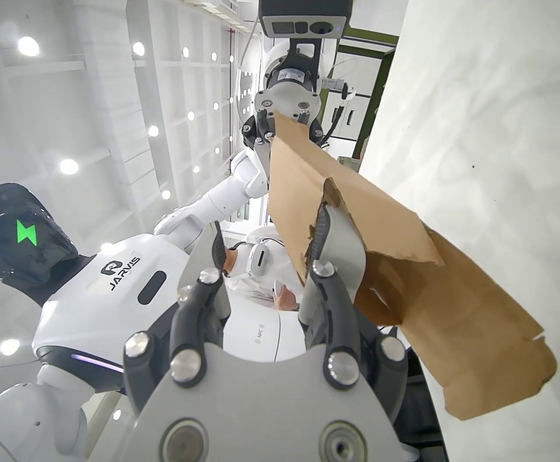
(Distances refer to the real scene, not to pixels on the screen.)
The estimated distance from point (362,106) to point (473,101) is 0.87 m.
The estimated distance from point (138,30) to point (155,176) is 2.74 m.
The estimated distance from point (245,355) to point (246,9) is 6.64 m.
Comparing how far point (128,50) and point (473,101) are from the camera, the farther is point (128,50).
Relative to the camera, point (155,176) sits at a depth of 4.52 m.
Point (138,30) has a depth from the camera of 3.48 m.
